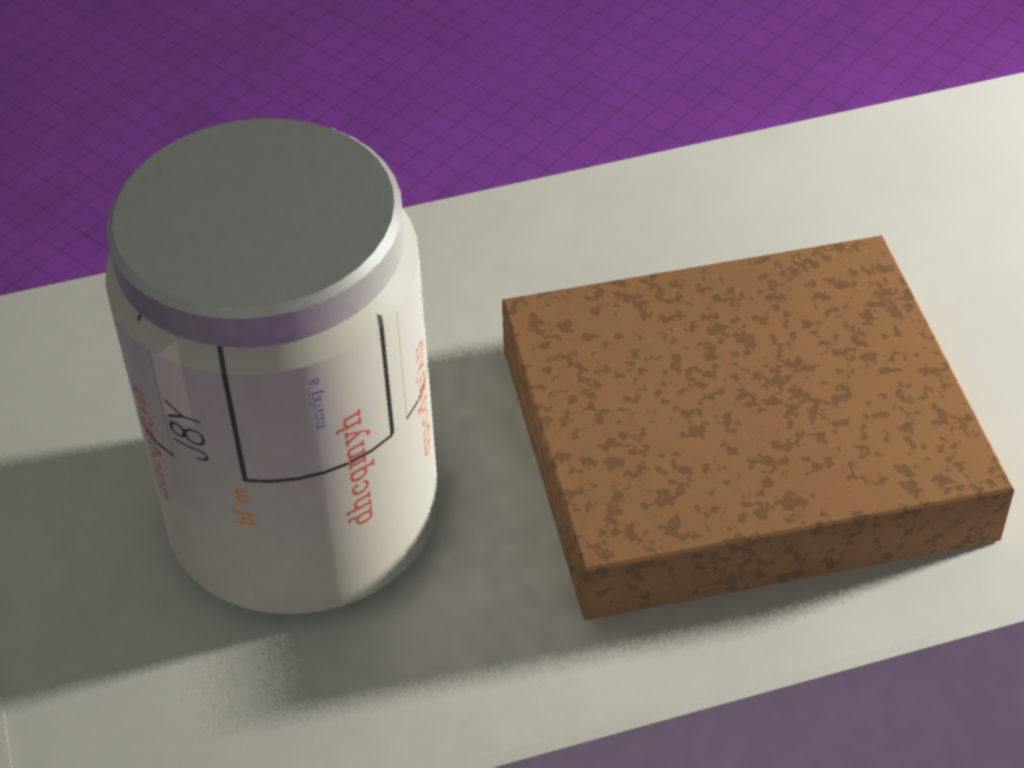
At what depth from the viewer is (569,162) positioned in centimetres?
147.6

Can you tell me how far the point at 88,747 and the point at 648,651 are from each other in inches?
6.79

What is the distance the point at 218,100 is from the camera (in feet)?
5.044

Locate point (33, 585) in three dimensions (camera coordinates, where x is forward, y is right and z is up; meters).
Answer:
(0.605, -0.154, -0.065)

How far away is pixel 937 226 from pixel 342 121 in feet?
2.861

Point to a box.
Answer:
[747, 426]

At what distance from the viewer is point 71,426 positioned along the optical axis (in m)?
0.651

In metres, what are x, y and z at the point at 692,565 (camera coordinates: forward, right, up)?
(0.581, 0.056, -0.056)

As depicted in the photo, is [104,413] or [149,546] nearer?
[149,546]

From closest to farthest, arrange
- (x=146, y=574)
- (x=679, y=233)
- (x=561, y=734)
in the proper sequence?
(x=561, y=734) → (x=146, y=574) → (x=679, y=233)

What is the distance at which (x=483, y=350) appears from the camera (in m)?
0.672

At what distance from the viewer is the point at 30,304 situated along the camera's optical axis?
2.273 feet

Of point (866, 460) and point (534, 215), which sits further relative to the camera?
point (534, 215)

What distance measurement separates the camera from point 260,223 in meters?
0.518

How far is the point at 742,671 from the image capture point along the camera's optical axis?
57.7 cm

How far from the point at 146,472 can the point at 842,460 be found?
0.232 metres

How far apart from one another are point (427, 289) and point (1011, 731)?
0.259 m

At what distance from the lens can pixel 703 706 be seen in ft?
1.867
